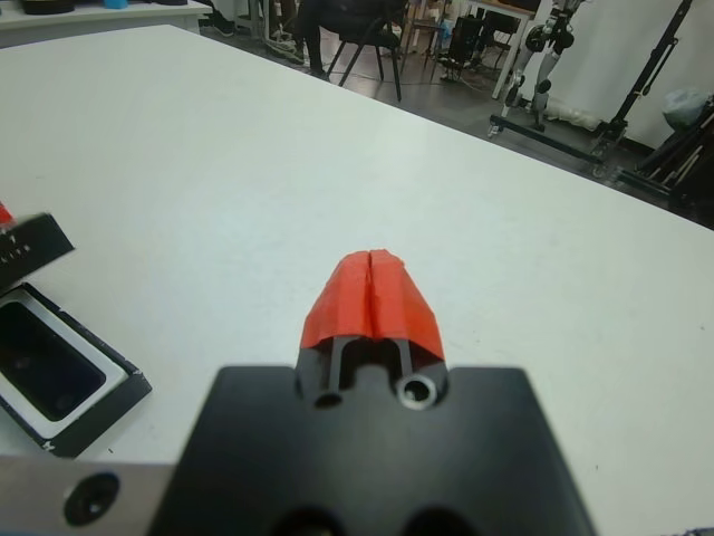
Straight-line distance, the box seen at <107, 384> to point <559, 318>?
=> 0.308 meters
The box seen at <107, 384> is how far from the camera?
=> 0.163 meters
How much distance separates the camera from point <559, 318>?
=> 0.274 meters
